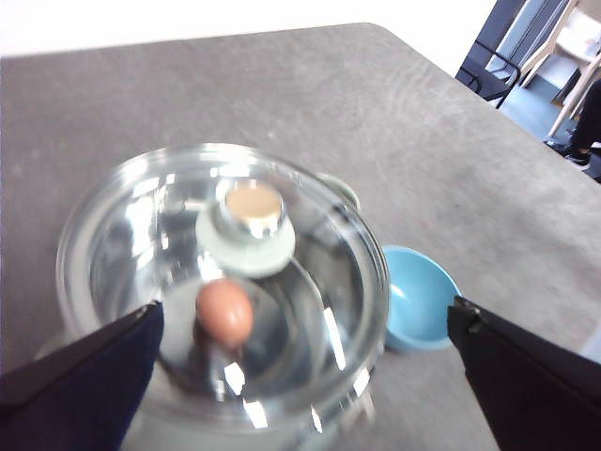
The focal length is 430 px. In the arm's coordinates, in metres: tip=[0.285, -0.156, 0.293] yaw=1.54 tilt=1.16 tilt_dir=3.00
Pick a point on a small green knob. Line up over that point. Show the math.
Small green knob: pixel (246, 222)
Going straight down, the gripper lands: below the picture
Error right in the picture ≈ -0.019 m
Error up in the picture ≈ 0.120 m
Picture right, in the arm's axes = (cos(yaw), sin(yaw)) = (cos(1.54), sin(1.54)) = (0.031, 1.000)
Picture up, in the arm's axes = (-sin(yaw), cos(yaw)) = (-1.000, 0.031)
Move = error right * picture right + error up * picture up = -0.019 * (0.031, 1.000) + 0.120 * (-1.000, 0.031) = (-0.121, -0.015) m
Goal = tip + move = (0.285, -0.156) + (-0.121, -0.015) = (0.164, -0.171) m
Length of the move = sqrt((-0.121)^2 + (-0.015)^2) = 0.122 m
Lined up already (within 0.02 m)? 0.122 >= 0.02, so no
